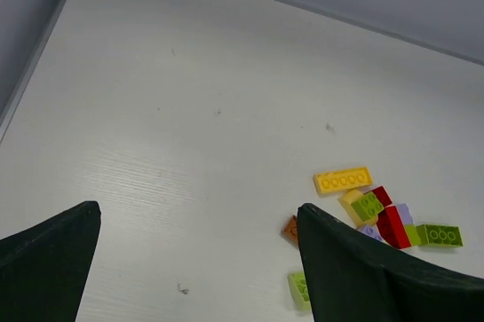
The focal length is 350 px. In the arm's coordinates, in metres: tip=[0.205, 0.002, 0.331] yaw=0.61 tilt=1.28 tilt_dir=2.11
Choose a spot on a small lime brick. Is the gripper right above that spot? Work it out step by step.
Small lime brick: at (297, 286)
Where the gripper would land: (151, 277)
Offset right in the image: about 0.193 m
Offset up in the image: about -0.008 m
Image right, in the arm's axes = (cos(yaw), sin(yaw)) = (cos(0.61), sin(0.61)) = (0.820, 0.573)
Image up, in the arm's axes = (-sin(yaw), cos(yaw)) = (-0.573, 0.820)
Move = offset right * image right + offset up * image up = 0.193 * (0.820, 0.573) + (-0.008) * (-0.573, 0.820) = (0.163, 0.104) m
Target = tip + move = (0.205, 0.002) + (0.163, 0.104) = (0.368, 0.106) m
Length of the move = sqrt(0.163^2 + 0.104^2) = 0.193 m
Lined up (within 0.02 m)? 0.193 >= 0.02, so no
